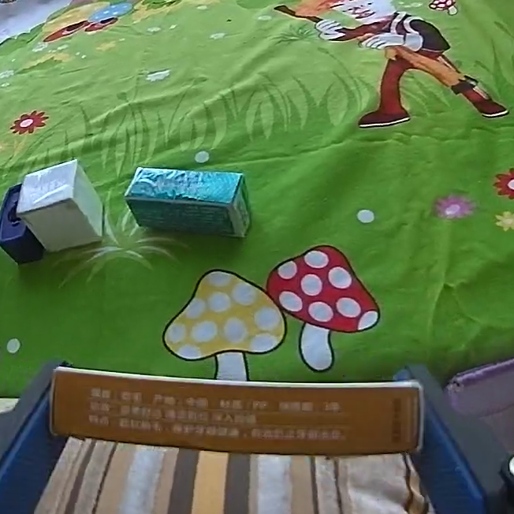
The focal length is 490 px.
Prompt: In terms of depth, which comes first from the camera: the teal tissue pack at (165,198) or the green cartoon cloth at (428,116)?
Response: The closer one is the teal tissue pack.

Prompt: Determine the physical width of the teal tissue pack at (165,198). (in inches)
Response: The teal tissue pack at (165,198): about 1.4 in.

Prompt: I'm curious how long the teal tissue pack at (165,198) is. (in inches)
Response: 2.9 in, roughly.

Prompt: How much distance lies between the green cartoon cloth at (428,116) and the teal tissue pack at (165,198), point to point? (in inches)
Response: Best guess: 7.8 in.

